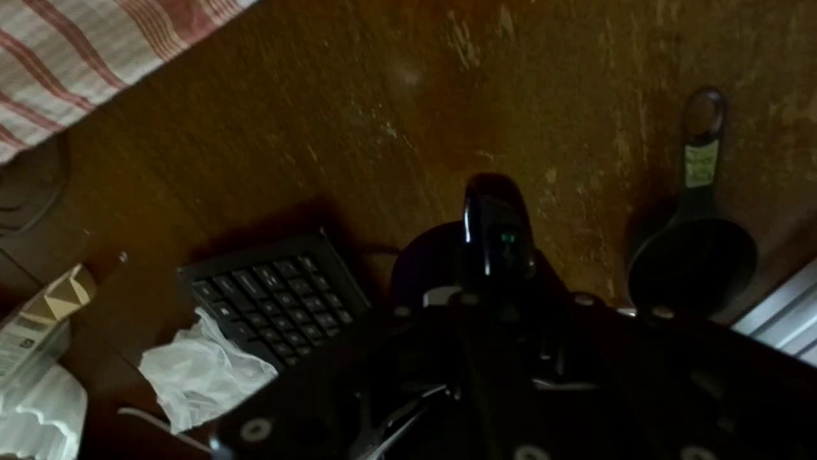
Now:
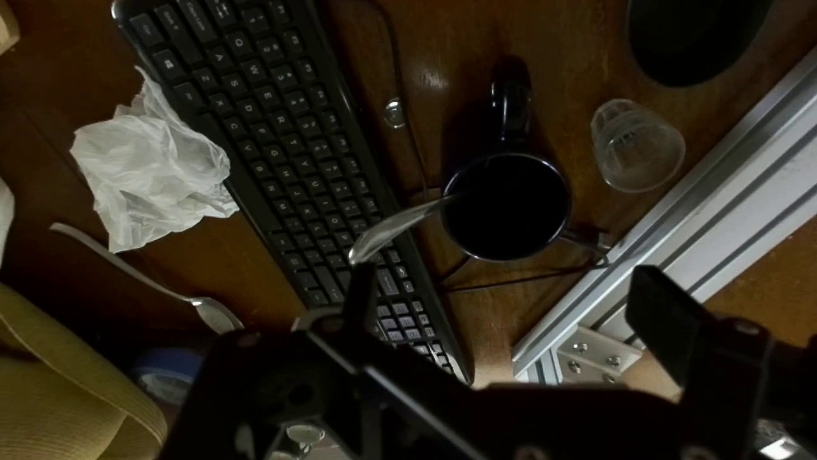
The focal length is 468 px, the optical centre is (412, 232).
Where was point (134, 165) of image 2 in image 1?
[194, 374]
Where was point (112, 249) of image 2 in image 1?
[174, 430]
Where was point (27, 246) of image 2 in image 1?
[96, 422]
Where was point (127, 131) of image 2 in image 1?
[187, 350]
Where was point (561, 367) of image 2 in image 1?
out of view
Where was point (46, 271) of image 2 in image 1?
[112, 438]
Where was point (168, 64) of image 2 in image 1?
[224, 311]
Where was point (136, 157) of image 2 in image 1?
[195, 368]
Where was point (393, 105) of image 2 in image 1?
hidden
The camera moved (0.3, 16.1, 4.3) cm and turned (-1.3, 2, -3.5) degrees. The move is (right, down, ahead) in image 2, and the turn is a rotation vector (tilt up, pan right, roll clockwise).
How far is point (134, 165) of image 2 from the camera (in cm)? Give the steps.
In image 1: (194, 374)
Lens distortion: small
With the camera's turn undone = (194, 374) rotated by (1.3, -2, 3.5) degrees = (167, 351)
Shift in y = 351 - 165 = 186 px
Pixels from centre = 351 - 232 = 119 px
Depth = (focal length * move down - pixels from centre * move ahead) / shift = (468 * 16.1 - 119 * 4.3) / 186 = (7534.8 - 511.7) / 186 = 7023.1 / 186 = 37.8 cm
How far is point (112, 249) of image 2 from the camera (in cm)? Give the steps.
In image 1: (174, 430)
Lens distortion: small
With the camera's turn undone = (174, 430) rotated by (1.3, -2, 3.5) degrees = (144, 406)
Shift in y = 406 - 249 = 157 px
Pixels from centre = 406 - 232 = 174 px
Depth = (focal length * move down - pixels from centre * move ahead) / shift = (468 * 16.1 - 174 * 4.3) / 157 = (7534.8 - 748.2) / 157 = 6786.6 / 157 = 43.2 cm
